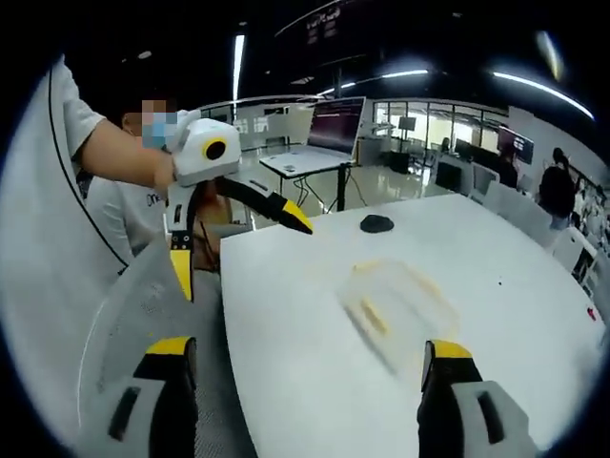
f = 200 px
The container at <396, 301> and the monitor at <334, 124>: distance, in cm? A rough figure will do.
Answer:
69 cm
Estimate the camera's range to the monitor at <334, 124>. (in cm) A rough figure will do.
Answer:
70 cm
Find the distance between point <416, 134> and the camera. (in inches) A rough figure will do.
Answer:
153 in
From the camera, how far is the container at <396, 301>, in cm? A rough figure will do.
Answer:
33 cm
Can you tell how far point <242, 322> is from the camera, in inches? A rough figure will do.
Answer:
12 in
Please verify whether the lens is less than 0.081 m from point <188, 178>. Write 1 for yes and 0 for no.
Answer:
0
